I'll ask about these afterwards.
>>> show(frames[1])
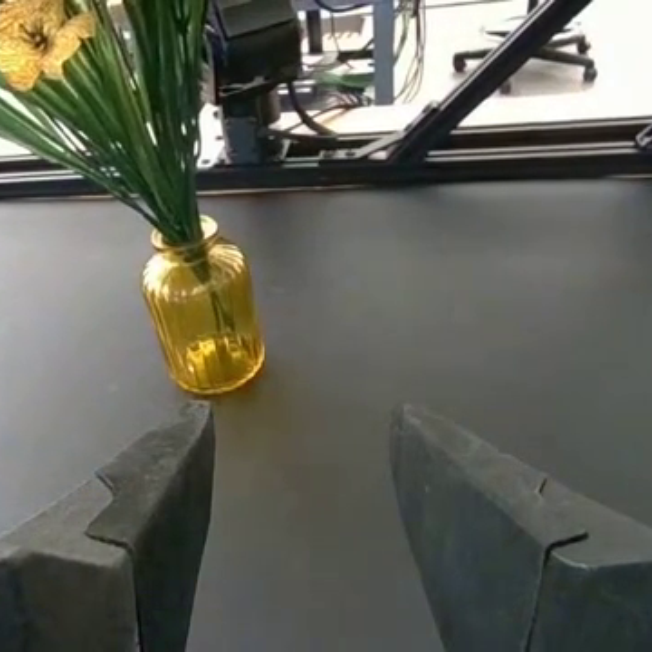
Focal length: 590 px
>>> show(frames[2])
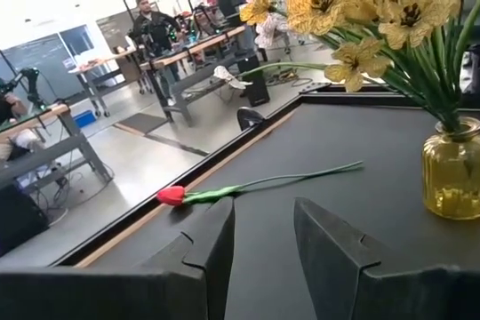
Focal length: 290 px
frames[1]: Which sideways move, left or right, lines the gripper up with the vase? left
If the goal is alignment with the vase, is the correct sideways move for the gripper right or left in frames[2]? right
